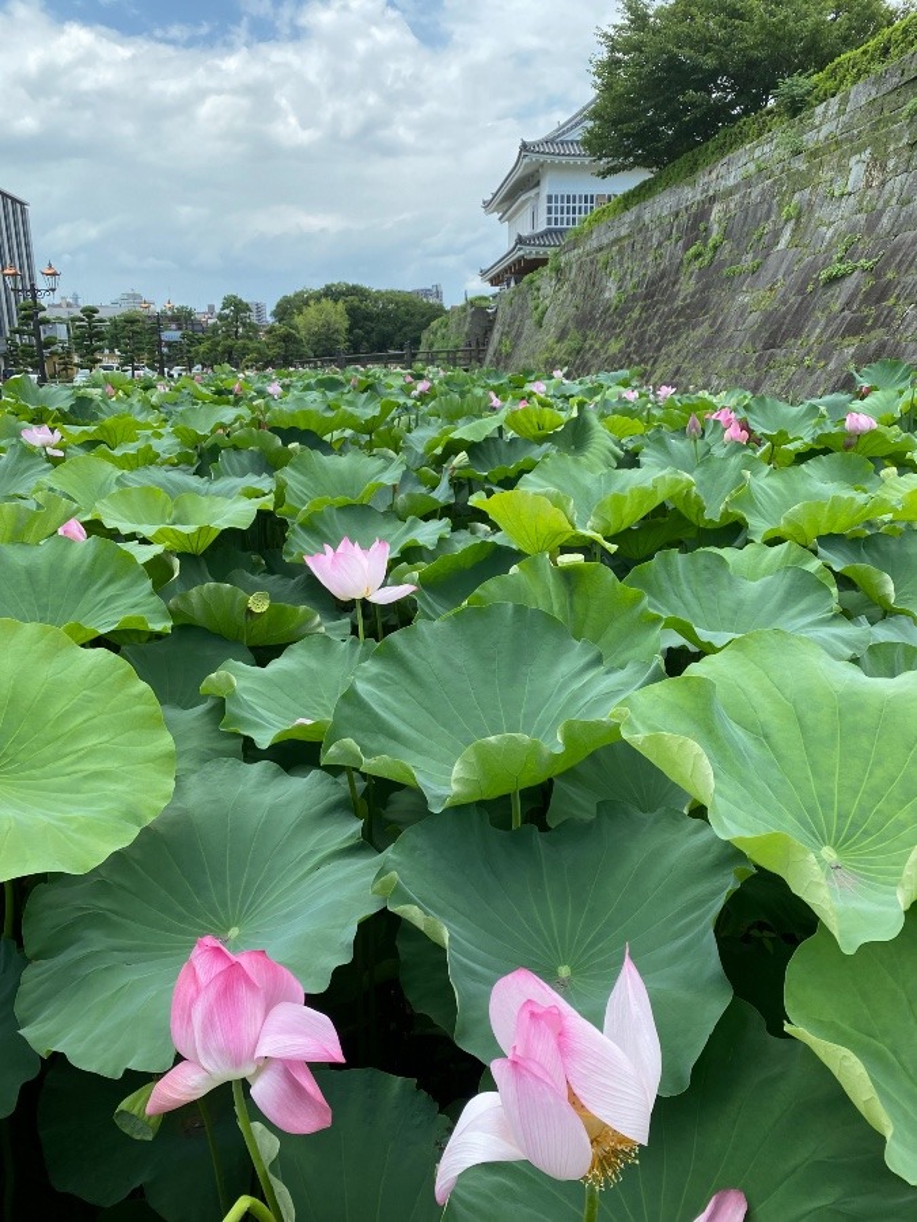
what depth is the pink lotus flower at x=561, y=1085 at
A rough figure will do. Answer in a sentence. That's 104cm.
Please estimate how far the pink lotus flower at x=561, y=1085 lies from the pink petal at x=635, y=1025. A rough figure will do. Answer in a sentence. The distance is about 9cm.
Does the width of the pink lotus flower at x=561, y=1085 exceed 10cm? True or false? True
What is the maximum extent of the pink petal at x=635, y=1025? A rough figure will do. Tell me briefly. Probably 15cm.
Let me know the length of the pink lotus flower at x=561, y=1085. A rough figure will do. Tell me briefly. 27cm, roughly.
